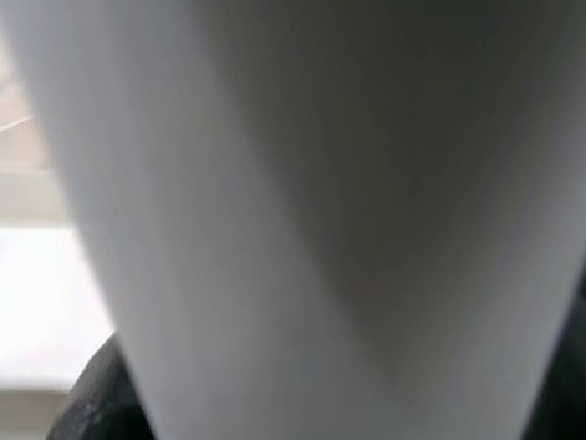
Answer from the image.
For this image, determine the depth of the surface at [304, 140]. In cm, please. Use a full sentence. The distance between the camera and the surface at [304, 140] comes out to 4.4 cm.
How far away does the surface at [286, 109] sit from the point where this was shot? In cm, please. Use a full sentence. The surface at [286, 109] lies at roughly 4.2 cm from the camera.
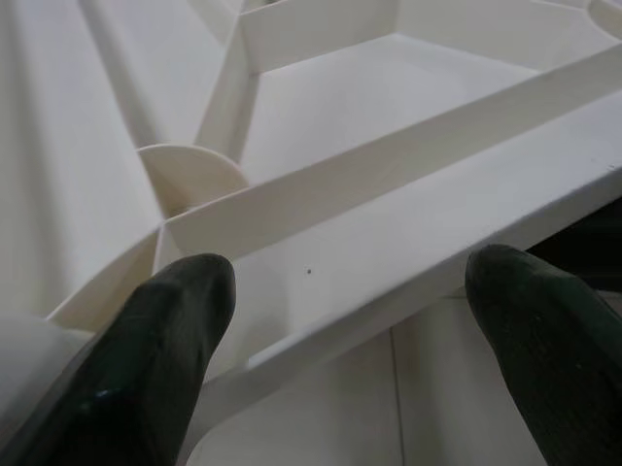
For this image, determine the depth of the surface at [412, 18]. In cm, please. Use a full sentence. The distance between the camera and the surface at [412, 18] comes out to 24.4 cm.
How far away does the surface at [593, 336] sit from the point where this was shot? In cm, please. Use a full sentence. The surface at [593, 336] lies at roughly 6.1 cm from the camera.
